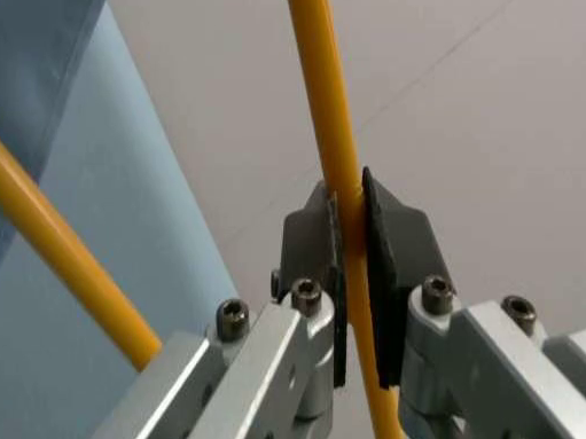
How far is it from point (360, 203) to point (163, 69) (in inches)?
26.10

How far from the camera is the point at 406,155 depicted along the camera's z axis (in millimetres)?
634

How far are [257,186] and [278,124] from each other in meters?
0.092

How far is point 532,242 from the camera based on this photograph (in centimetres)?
59.2

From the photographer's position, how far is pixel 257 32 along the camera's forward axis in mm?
703

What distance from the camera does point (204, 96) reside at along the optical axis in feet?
2.265

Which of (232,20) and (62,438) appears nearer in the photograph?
(62,438)

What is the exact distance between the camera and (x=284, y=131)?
0.664 metres

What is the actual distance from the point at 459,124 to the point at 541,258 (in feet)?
0.701

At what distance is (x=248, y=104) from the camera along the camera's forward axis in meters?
0.681

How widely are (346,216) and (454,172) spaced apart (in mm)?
561

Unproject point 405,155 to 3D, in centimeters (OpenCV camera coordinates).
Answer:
(19.4, -8.3, 63.4)

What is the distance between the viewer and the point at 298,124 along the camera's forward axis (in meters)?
0.663

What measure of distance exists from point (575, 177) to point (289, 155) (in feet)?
1.602

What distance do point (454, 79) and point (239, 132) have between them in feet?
1.281

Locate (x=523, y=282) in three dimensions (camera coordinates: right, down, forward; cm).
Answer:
(37.1, 7.6, 58.1)

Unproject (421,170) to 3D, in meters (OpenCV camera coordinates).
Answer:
(0.220, -0.063, 0.627)

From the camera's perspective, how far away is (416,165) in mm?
630

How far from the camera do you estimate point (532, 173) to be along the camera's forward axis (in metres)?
0.614
